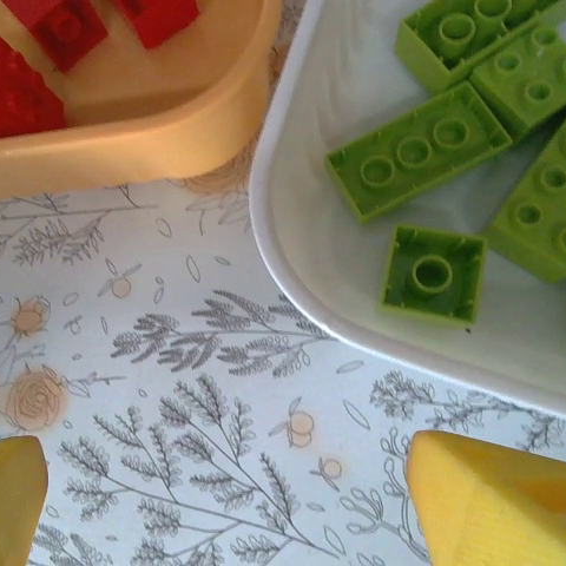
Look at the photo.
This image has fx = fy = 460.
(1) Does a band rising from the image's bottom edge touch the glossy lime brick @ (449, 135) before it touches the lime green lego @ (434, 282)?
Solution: no
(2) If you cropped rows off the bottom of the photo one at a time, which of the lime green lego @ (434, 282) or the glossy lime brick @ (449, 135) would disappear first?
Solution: the lime green lego
